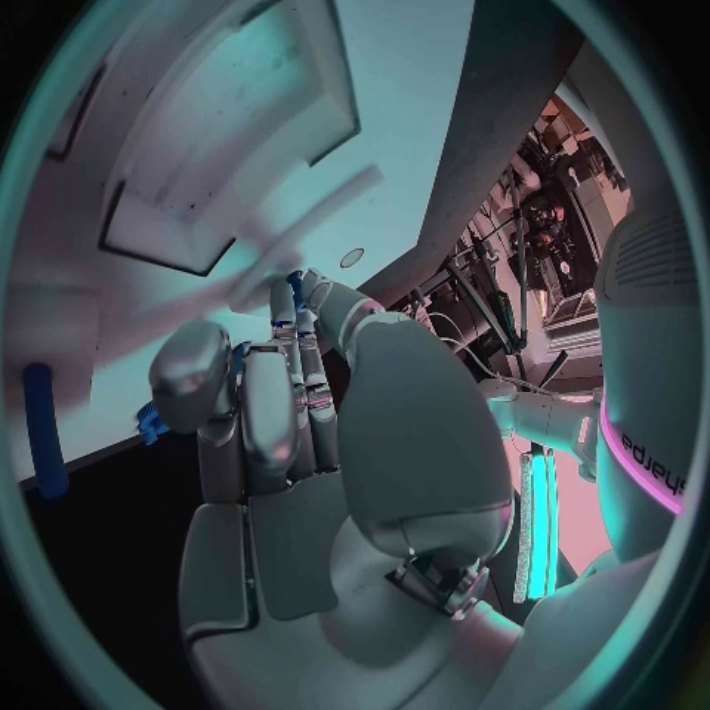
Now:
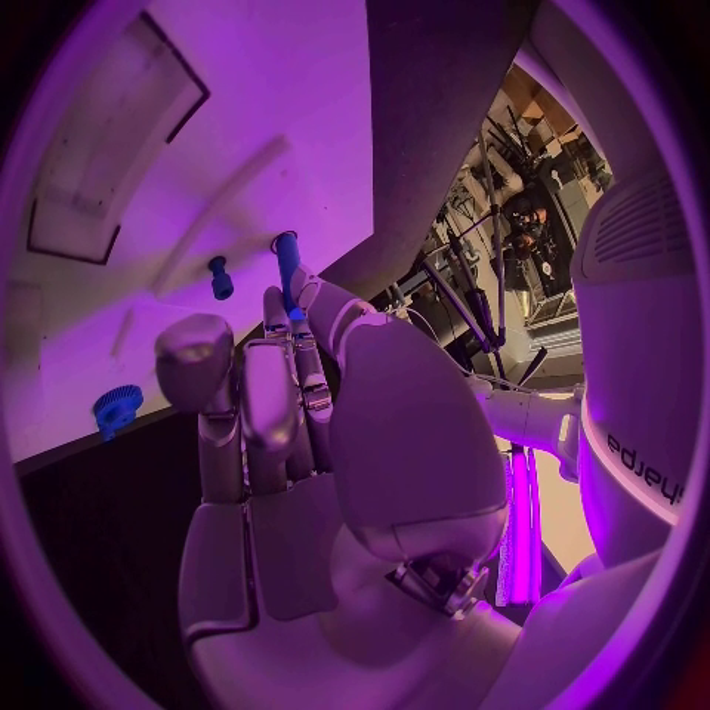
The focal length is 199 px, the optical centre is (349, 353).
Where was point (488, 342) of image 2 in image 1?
[511, 344]
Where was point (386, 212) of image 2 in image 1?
[430, 226]
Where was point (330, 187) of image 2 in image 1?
[396, 209]
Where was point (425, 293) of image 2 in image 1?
[444, 293]
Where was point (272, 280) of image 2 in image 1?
hidden
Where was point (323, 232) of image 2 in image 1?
[379, 247]
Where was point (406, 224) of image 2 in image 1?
[442, 234]
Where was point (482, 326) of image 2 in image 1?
[505, 327]
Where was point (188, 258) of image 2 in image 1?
[269, 271]
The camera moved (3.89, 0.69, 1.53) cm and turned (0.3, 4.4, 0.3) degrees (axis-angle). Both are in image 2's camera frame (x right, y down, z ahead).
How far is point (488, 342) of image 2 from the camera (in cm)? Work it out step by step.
Same point in image 1: (511, 344)
Lens distortion: too large to triangulate
Estimated depth ≈ 57.6 cm
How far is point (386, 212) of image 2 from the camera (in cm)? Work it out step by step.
Same point in image 1: (430, 226)
Lens distortion: too large to triangulate
Estimated depth ≈ 20.8 cm
